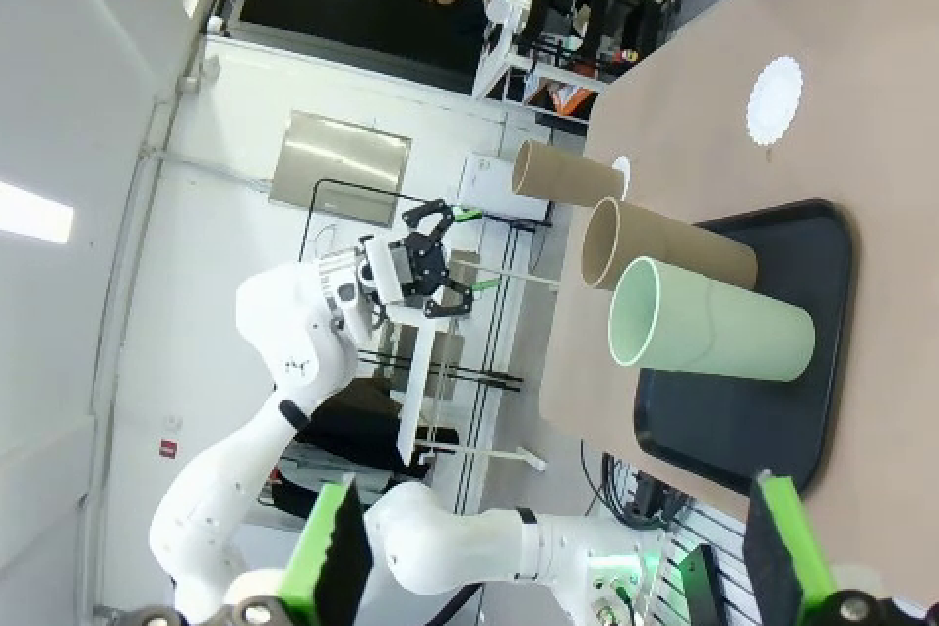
> Width across the mint cup at [678, 321], please. Measure in m. Roughly is fine. Just the number.
0.07
> How much does the mint cup at [678, 321] measure along its longest side? Measure in m. Roughly is fine. Just the number.
0.18
> Estimate the distance from the camera to the tray at [717, 426]. Measure in m. Roughly is fine. Just the number.
0.68
> How far away does the mint cup at [678, 321] sit from the point where this was shot? Measure in m. Roughly is fine. Just the number.
0.51
> I need the actual distance from the tray at [717, 426] to the mint cup at [678, 321], not the on-screen one. Measure in m. Roughly is fine. Just the number.
0.22
